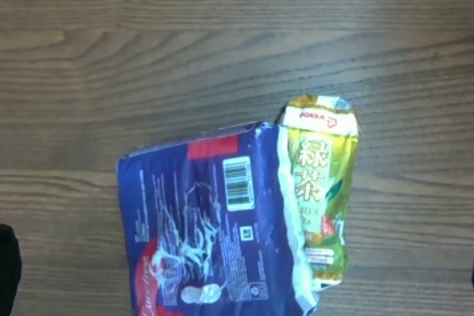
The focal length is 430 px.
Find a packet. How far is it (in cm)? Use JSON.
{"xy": [318, 118], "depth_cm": 32.9}
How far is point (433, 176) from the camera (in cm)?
35.2
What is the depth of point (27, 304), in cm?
35.4
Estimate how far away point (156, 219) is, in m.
0.296
